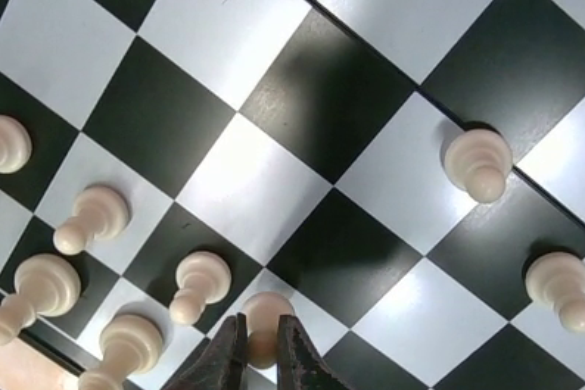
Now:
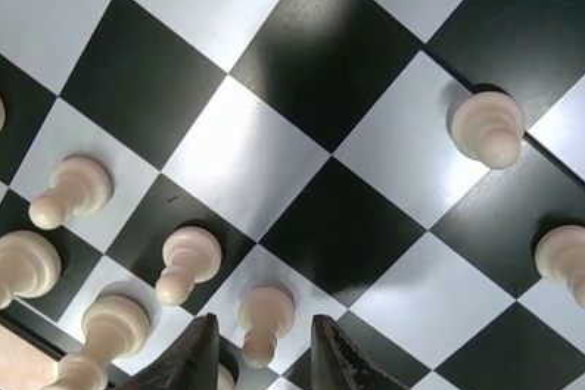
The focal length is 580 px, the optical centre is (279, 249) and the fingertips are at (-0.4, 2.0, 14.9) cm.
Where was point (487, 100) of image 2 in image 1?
[477, 138]
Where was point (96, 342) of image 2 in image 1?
[113, 358]
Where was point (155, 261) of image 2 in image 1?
[169, 283]
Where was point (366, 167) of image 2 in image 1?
[365, 197]
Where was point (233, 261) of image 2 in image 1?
[241, 284]
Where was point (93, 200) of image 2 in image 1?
[112, 227]
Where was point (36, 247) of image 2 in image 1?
[58, 270]
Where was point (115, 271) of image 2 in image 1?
[131, 292]
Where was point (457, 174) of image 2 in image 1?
[451, 204]
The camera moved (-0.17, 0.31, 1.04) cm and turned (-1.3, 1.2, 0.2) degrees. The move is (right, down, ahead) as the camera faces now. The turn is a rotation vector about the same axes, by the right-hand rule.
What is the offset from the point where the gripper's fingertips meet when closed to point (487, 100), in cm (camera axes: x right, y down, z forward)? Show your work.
Same point in image 1: (477, 138)
Lens distortion: small
Corrected for the turn = (477, 138) rotated by (1.3, -1.2, -0.2) degrees = (464, 124)
Disparity in y = 124 - 100 = 24 px
Pixels from centre = 124 - 249 = -125 px
Depth = (focal length * move down - pixels from centre * move ahead) / disparity = (580 * 0.31 - (-125) * 1.04) / 24 = (179.8 - (-130)) / 24 = 309.8 / 24 = 12.9 cm
Right of the camera = (x - centre x) * depth / focal length = (487 - 279) * 12.9 / 580 = 4.6 cm
Down from the camera = (y - centre y) * depth / focal length = (100 - 249) * 12.9 / 580 = -3.3 cm
Offset = (right, down, depth) - fingertips = (4.6, -3.3, 12.9) - (-0.4, 2.0, 14.9) = (5.0, -5.3, -2.0) cm
Between the fingers? no
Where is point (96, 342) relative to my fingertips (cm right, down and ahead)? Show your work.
Same point in image 1: (113, 358)
Lens distortion: small
Corrected for the turn = (113, 358) rotated by (1.3, -1.2, -0.2) degrees = (101, 346)
Disparity in x = 101 - 96 = 5 px, too small to triangulate
Estimated depth ~ 15.7 cm
Right of the camera = (x - centre x) * depth / focal length = (96 - 279) * 15.7 / 580 = -5.0 cm
Down from the camera = (y - centre y) * depth / focal length = (342 - 249) * 15.7 / 580 = 2.5 cm
Offset = (right, down, depth) - fingertips = (-5.0, 2.5, 15.7) - (-0.4, 2.0, 14.9) = (-4.6, 0.5, 0.8) cm
Between the fingers? maybe
